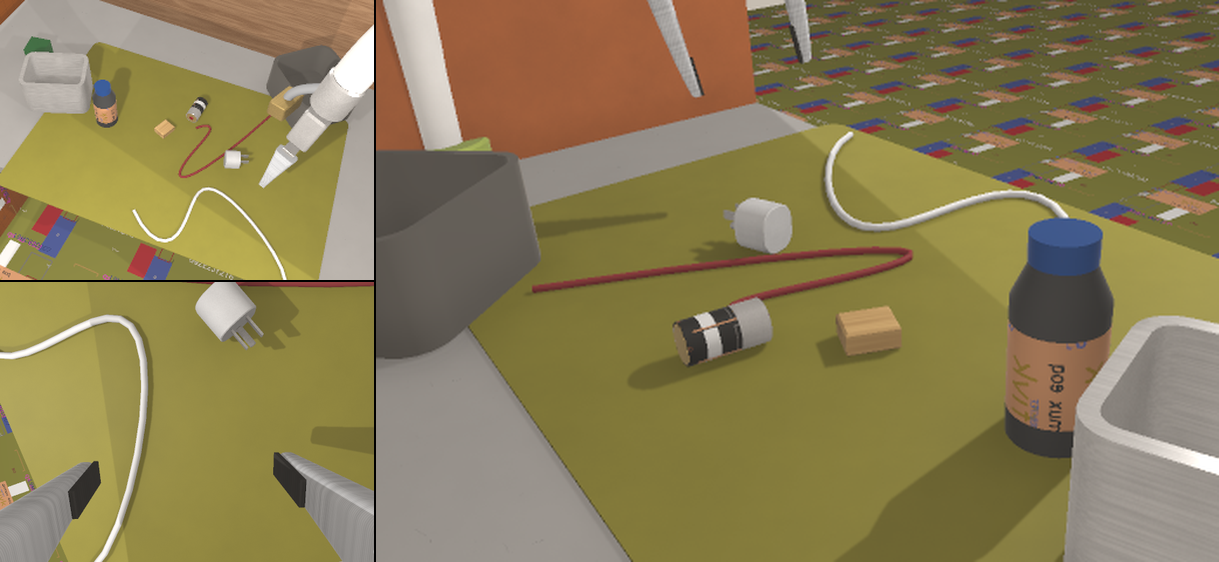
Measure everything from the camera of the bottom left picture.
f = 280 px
- between the charger seen at (227, 312) and pixel (106, 348) which is further from camera
Use a full sentence.
- Seen from the camera, of the charger seen at (227, 312) and pixel (106, 348) the further one is pixel (106, 348).
- between pixel (77, 428) and pixel (330, 383) which is further from camera
Use a full sentence.
- Seen from the camera, of pixel (77, 428) and pixel (330, 383) the further one is pixel (77, 428).
- is the camera less than 20 inches away from pixel (110, 373)
Return a boolean.
- True
- Give the 3D distance separating the charger seen at (227, 312) and pixel (330, 383). Report lengths in inches. Use a full sentence.
- A straight line from the charger seen at (227, 312) to pixel (330, 383) would be 3.6 inches long.
- what's the real distance pixel (106, 348) to pixel (110, 373)
Report lengths in inches. Use a full sentence.
- In the real scene, pixel (106, 348) and pixel (110, 373) are separated by 0.8 inches, point to point.
- What depth does the camera see pixel (100, 353) at? Report lengths in inches. Use a full sentence.
- Seen from the camera, pixel (100, 353) lies at a depth of 8.8 inches.
